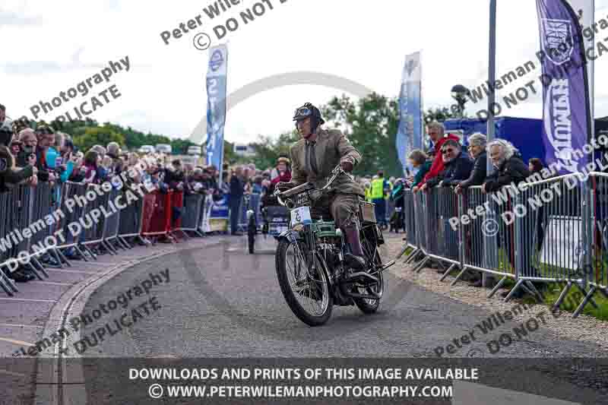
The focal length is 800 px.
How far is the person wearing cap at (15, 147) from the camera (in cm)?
1047.7
